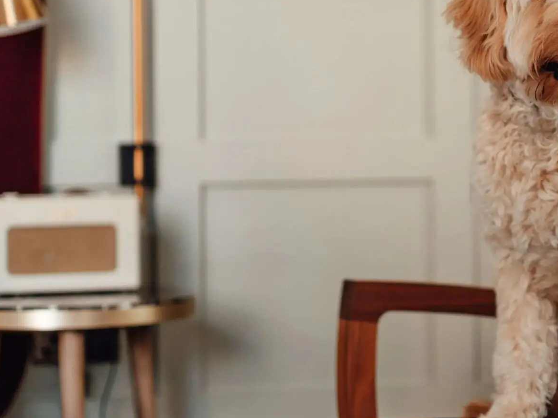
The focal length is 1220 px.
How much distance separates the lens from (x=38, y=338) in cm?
280

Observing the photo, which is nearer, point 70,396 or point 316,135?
point 70,396

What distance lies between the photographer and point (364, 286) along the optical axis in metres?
2.16

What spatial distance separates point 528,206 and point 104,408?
4.48 ft

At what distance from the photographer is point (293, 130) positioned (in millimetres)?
2957

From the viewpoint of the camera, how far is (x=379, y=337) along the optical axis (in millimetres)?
3010

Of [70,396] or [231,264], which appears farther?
[231,264]

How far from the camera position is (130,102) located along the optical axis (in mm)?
2921

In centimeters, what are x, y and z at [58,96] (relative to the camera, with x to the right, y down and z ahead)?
(-52, -26, 291)

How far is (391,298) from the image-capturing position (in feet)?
7.08

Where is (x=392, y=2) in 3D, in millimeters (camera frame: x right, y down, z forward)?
(278, -504, 2972)

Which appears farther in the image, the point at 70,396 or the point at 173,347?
the point at 173,347

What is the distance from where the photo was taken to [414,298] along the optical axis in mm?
2156

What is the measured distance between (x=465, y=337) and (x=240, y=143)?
0.73 metres

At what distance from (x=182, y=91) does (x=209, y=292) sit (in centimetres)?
48

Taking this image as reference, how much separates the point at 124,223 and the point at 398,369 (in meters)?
0.81

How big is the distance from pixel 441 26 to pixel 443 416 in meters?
0.96

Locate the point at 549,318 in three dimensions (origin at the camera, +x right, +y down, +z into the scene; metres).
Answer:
(0.44, 0.18, 1.95)

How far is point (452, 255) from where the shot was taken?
2992 millimetres

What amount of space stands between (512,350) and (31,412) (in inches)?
53.8

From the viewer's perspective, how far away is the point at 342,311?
2.19 metres
